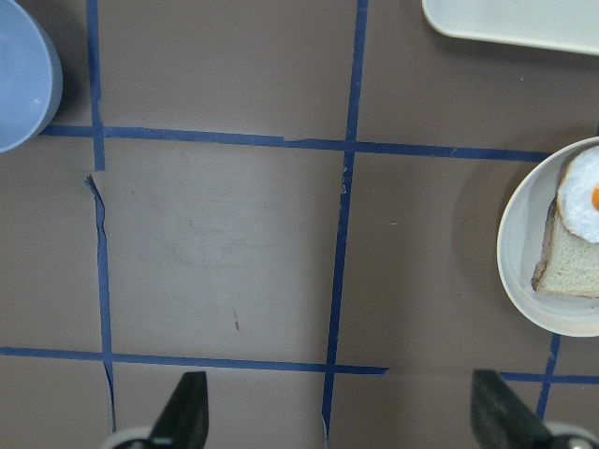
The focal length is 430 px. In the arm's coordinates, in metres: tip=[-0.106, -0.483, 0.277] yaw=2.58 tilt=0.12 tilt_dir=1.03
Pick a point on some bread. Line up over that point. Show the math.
Bread: at (566, 270)
Spot straight below the gripper: (313, 220)
Gap right in the image: about 0.250 m
Gap up in the image: about -0.050 m
Image right, in the arm's axes = (cos(yaw), sin(yaw)) = (cos(2.58), sin(2.58)) = (-0.846, 0.533)
Image up, in the arm's axes = (-sin(yaw), cos(yaw)) = (-0.533, -0.846)
Move = gap right * image right + gap up * image up = 0.250 * (-0.846, 0.533) + (-0.050) * (-0.533, -0.846) = (-0.185, 0.176) m
New position = tip + move = (-0.106, -0.483) + (-0.185, 0.176) = (-0.291, -0.307) m
Distance to move = sqrt((-0.185)^2 + 0.176^2) = 0.255 m
Lined up to begin with (within 0.02 m)? 0.255 >= 0.02, so no
